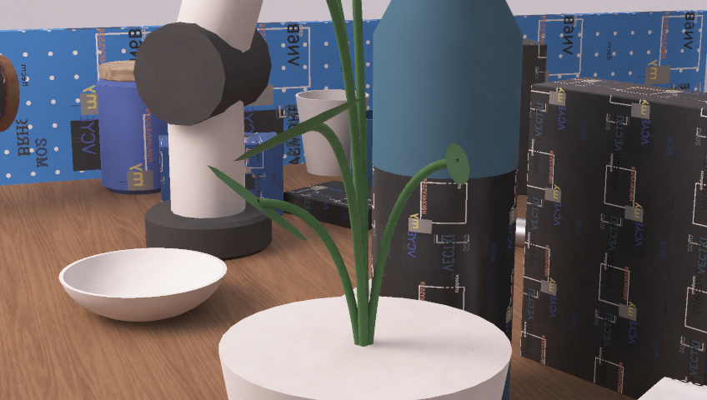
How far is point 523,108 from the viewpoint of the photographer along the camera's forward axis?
49.00 inches

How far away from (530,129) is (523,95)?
0.49 meters

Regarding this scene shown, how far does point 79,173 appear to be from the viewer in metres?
1.41

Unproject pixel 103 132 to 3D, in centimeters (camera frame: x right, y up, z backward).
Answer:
(-27.6, 7.4, -125.9)

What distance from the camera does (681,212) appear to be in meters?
0.68

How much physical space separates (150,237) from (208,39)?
0.638 ft

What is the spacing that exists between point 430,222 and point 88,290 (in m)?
0.36

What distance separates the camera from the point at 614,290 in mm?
727

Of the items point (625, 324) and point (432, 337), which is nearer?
point (432, 337)

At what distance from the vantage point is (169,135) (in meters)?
1.04

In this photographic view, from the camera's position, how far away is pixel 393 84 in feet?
2.13

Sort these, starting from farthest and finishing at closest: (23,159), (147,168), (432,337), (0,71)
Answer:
(23,159)
(147,168)
(0,71)
(432,337)

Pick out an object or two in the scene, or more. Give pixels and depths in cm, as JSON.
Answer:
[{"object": "bowl", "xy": [143, 281], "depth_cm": 93.4}]

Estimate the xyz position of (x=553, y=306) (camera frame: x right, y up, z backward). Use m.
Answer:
(0.135, -0.072, -0.769)

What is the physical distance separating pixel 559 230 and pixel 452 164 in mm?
310

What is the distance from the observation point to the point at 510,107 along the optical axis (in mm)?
654

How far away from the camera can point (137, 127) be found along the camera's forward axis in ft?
4.08

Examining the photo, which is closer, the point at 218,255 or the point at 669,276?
the point at 669,276
